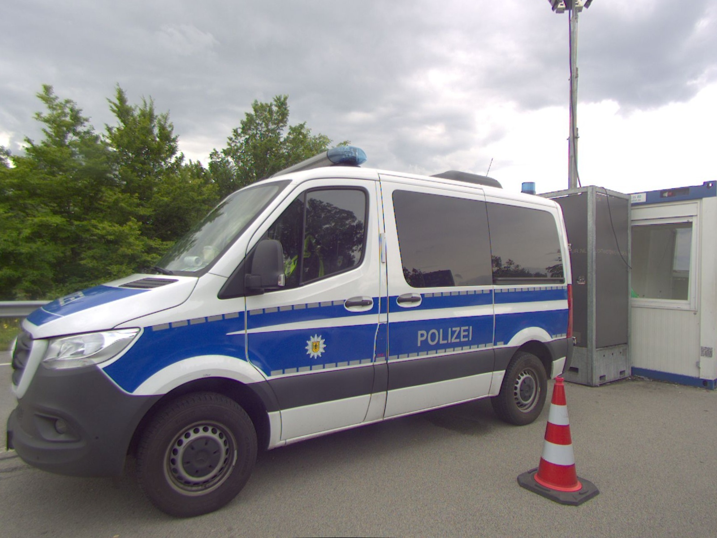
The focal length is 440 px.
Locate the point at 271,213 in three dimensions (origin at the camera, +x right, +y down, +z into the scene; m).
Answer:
(-0.98, -0.60, 4.91)

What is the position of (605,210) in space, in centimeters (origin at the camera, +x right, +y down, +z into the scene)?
(363, -83, 661)

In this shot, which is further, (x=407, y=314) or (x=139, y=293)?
(x=407, y=314)

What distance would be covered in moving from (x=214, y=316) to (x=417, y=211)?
1.97 meters

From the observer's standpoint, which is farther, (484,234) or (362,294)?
(484,234)

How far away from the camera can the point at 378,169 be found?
3.60 m

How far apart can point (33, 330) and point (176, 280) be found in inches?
32.0

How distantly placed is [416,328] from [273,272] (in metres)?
1.85

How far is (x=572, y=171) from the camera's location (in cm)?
701

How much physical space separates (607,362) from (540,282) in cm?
309

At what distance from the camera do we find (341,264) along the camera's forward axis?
341 centimetres

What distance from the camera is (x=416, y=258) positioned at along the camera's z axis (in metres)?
3.58

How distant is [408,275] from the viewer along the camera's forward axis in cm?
353

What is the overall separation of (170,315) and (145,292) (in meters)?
0.21

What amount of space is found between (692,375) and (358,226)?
226 inches

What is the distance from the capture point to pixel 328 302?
3.21m

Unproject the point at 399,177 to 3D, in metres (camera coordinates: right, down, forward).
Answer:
(0.34, -0.73, 3.69)

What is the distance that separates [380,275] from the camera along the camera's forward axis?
3.45 m

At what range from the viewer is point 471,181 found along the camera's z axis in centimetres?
443

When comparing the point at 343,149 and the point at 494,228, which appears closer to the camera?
the point at 343,149

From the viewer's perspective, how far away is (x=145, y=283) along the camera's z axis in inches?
104

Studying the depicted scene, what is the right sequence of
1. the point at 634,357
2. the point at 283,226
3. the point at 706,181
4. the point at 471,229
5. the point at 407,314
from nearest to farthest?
the point at 407,314, the point at 471,229, the point at 283,226, the point at 706,181, the point at 634,357

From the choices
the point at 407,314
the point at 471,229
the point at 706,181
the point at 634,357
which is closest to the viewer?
the point at 407,314
